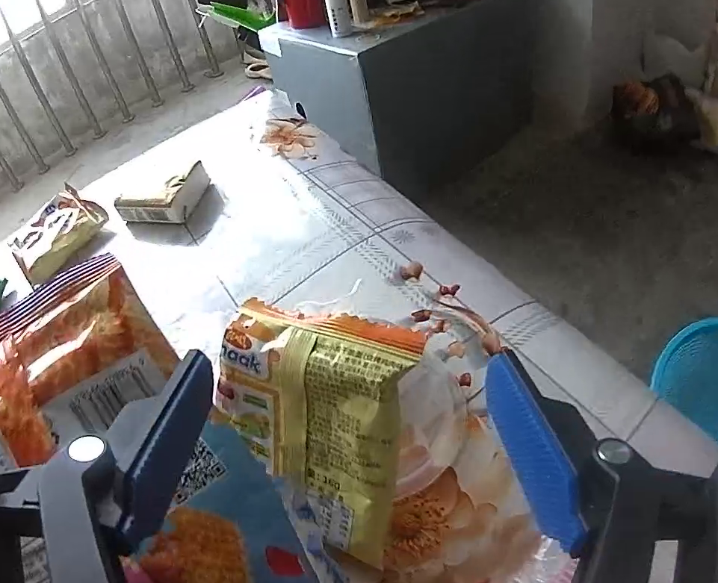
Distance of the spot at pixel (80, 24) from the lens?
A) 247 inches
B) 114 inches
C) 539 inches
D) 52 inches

D

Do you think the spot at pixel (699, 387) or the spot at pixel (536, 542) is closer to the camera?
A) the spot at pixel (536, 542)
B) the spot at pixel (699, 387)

A

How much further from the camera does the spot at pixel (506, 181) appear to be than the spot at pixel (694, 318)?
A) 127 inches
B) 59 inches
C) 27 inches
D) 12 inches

D

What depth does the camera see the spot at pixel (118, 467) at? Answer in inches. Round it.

3 inches

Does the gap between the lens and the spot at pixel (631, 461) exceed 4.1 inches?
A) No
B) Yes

A

